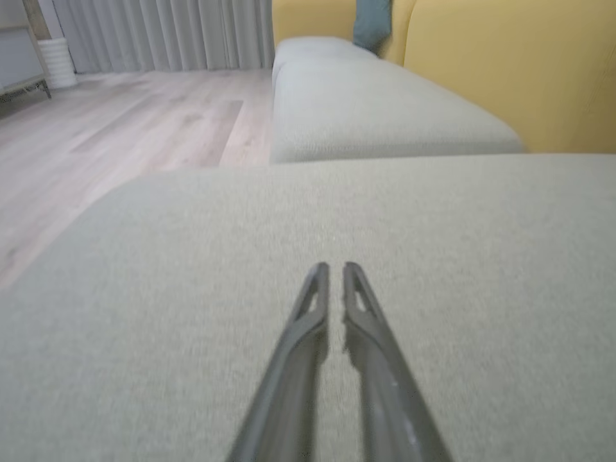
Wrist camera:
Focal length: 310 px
Prompt: how much farther is the spot at pixel (252, 86) compared to the spot at pixel (454, 97)
(A) 79.6 centimetres
(B) 182.7 centimetres
(C) 276.7 centimetres
(D) 120.6 centimetres
Response: B

Prompt: The spot at pixel (324, 128) closer than the spot at pixel (486, 176)?
(A) Yes
(B) No
Response: B

Prompt: What distance is the spot at pixel (600, 205) from the camera at?
(A) 43.9 centimetres
(B) 31.3 centimetres
Response: B

Prompt: What's the camera's distance to the spot at pixel (464, 76)?
(A) 55.8 centimetres
(B) 94.9 centimetres
Response: B

Prompt: Give the depth of the spot at pixel (345, 135) relative to the camera.
(A) 31.1 centimetres
(B) 63.6 centimetres
Response: B

